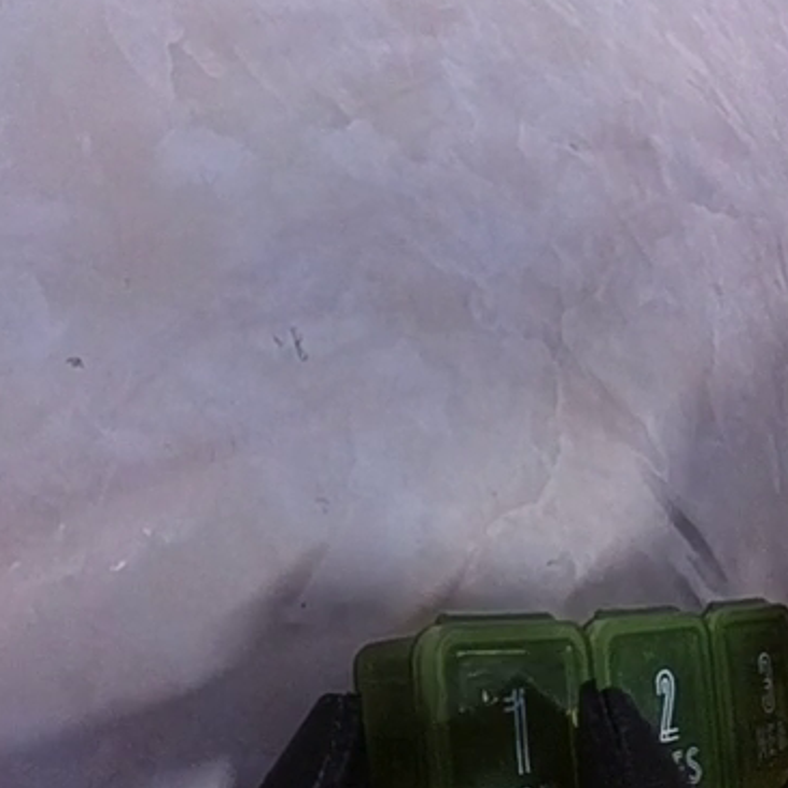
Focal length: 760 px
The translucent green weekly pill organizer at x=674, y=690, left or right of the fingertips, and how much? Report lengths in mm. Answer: right by 32 millimetres
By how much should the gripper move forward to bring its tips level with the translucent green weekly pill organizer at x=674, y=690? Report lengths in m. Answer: 0.011 metres
